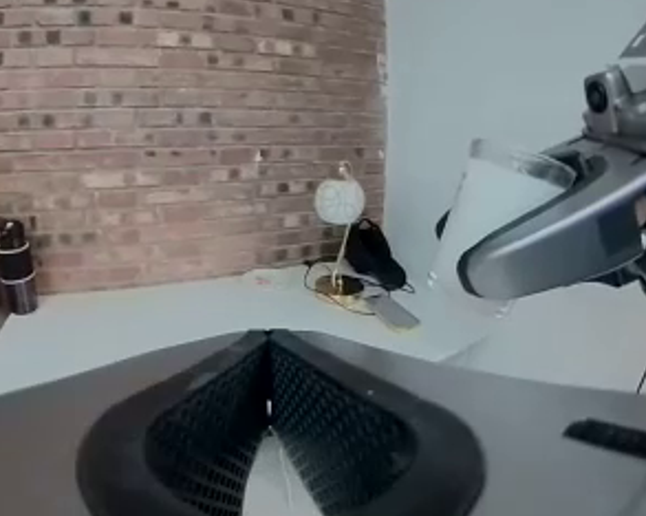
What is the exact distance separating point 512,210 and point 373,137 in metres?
1.15

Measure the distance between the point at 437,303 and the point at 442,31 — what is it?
2.790 ft

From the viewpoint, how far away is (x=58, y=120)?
658 mm

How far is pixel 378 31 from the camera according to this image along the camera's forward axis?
1.07 m

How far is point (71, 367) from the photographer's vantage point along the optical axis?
0.59 meters

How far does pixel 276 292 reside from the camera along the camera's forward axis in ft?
3.35

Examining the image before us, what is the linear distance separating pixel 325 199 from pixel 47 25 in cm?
89.9

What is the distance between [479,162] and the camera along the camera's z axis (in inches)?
6.31

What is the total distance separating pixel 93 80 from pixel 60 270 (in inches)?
22.00

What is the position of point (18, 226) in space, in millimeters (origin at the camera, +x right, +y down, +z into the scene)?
(-762, -41, 639)

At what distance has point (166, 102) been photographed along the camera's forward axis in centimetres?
79.4

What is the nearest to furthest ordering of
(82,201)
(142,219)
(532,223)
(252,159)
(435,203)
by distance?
1. (532,223)
2. (82,201)
3. (142,219)
4. (252,159)
5. (435,203)

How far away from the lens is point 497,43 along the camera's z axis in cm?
76.6

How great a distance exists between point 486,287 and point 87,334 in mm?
856

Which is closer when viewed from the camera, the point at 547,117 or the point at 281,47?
the point at 547,117

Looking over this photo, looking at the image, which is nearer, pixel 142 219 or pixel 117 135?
pixel 117 135

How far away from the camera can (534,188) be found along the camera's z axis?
14.4 centimetres

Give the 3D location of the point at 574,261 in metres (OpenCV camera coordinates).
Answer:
(0.103, 0.006, 0.126)

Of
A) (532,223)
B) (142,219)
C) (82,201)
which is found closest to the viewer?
(532,223)

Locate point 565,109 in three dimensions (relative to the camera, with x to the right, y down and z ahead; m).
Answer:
(0.599, -0.320, 0.679)

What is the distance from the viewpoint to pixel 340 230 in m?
1.26

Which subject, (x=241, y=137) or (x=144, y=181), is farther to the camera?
(x=241, y=137)

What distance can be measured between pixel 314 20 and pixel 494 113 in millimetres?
649
